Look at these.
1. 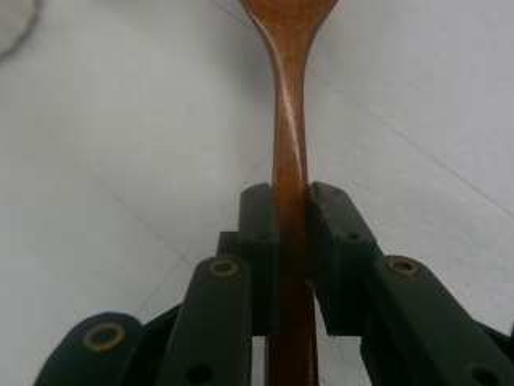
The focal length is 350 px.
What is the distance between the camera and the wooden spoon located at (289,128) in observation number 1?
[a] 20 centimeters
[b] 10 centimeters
[b]

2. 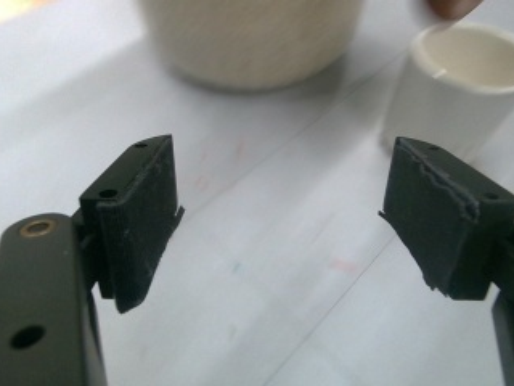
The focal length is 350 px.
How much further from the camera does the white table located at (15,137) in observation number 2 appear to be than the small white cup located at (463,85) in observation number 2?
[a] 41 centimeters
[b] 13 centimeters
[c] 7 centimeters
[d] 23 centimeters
[c]

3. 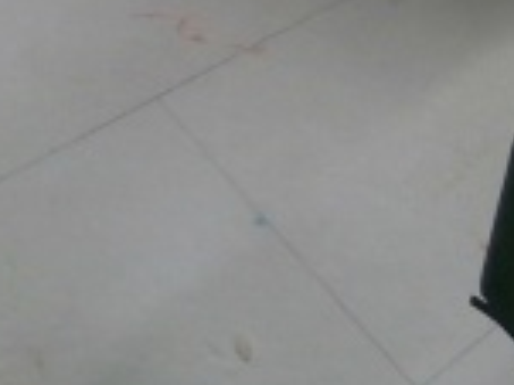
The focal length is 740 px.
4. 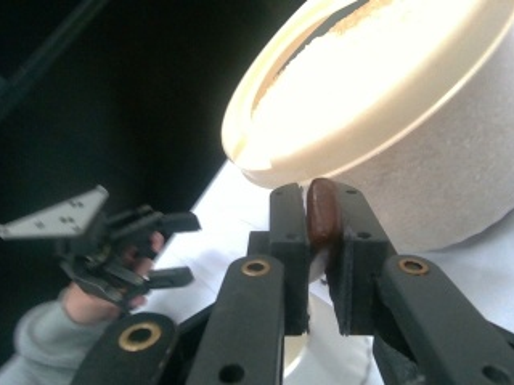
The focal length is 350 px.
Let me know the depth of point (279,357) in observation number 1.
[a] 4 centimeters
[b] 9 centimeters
[b]

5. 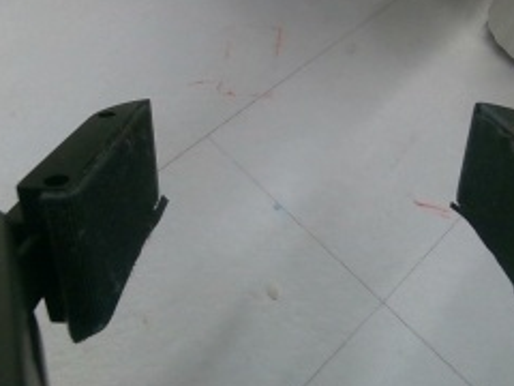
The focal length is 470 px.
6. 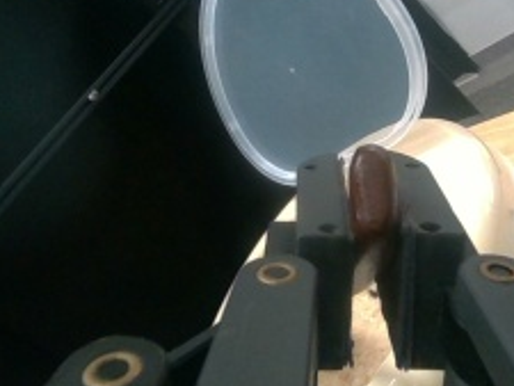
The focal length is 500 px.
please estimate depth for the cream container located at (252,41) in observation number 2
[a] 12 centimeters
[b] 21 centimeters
[b]

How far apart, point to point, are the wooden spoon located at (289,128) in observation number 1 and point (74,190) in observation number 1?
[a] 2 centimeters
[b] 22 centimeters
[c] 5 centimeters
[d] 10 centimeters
[d]

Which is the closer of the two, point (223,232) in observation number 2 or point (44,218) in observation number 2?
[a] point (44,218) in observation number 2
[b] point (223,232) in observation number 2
[a]

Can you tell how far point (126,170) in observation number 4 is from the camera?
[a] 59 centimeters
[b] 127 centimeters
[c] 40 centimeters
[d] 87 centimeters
[b]

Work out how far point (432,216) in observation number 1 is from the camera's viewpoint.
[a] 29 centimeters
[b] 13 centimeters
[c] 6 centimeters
[b]

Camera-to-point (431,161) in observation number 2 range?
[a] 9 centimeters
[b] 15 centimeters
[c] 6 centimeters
[a]

